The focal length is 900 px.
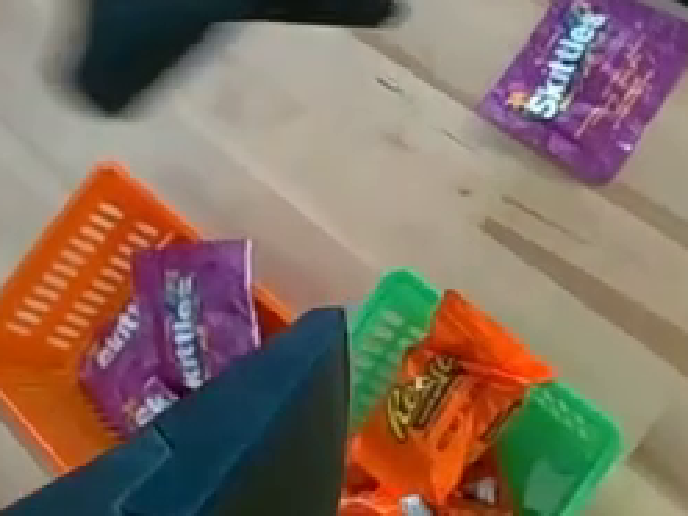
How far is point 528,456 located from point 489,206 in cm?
11.5

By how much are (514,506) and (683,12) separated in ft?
0.760

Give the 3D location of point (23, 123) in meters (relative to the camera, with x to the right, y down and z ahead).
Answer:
(-0.183, -0.079, 0.545)

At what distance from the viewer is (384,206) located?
0.434m

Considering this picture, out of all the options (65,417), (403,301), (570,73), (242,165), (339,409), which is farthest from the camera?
(242,165)

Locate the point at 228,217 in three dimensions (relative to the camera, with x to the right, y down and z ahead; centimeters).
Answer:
(-5.6, -2.1, 46.9)

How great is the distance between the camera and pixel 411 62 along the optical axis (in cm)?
44.8

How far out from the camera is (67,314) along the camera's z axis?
0.466 meters

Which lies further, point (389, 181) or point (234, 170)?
point (234, 170)

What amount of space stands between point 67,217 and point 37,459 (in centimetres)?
12.7

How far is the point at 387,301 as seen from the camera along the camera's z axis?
361 mm

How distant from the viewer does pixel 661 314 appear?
0.367 metres

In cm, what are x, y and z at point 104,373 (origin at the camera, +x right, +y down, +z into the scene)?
(-11.1, 5.3, 45.0)

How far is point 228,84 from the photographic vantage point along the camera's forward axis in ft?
1.611

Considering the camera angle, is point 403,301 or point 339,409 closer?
point 339,409

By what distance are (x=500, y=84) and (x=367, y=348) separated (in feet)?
0.476

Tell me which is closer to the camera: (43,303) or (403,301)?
(403,301)

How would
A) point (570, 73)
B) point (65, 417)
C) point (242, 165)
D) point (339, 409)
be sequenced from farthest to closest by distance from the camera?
point (242, 165), point (65, 417), point (570, 73), point (339, 409)

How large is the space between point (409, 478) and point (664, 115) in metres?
0.193

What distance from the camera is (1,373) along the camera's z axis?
437 millimetres

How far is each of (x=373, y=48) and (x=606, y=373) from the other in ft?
0.664

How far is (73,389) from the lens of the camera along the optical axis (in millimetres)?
463

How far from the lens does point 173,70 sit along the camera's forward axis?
215 millimetres
